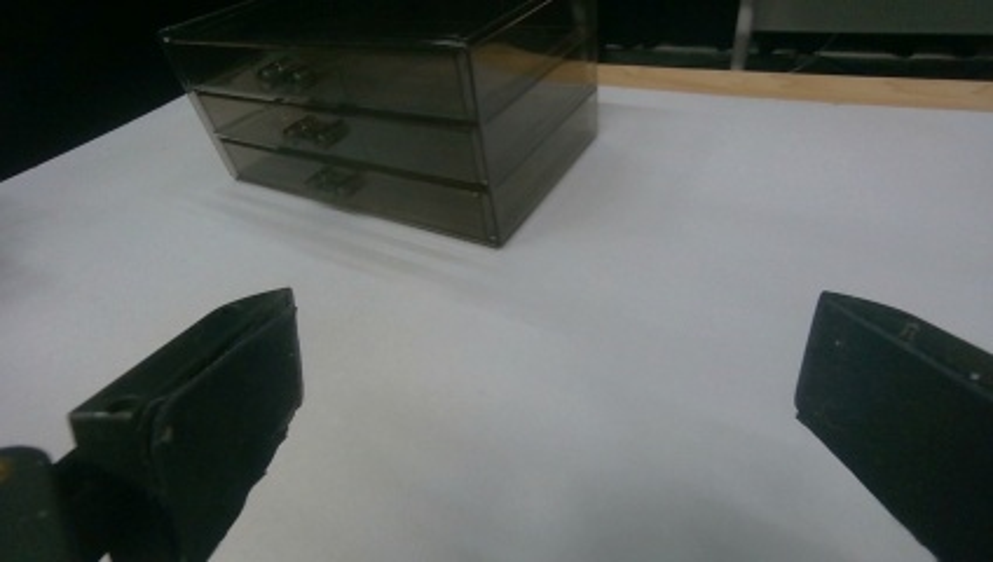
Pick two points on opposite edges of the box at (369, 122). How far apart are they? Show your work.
Real span ≈ 26.0 cm
Edges: (204, 122), (596, 122)
Span in the image = 596 - 204 = 392 px
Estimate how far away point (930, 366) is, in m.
0.065
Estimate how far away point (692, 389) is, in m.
0.192
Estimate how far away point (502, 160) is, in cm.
24.8
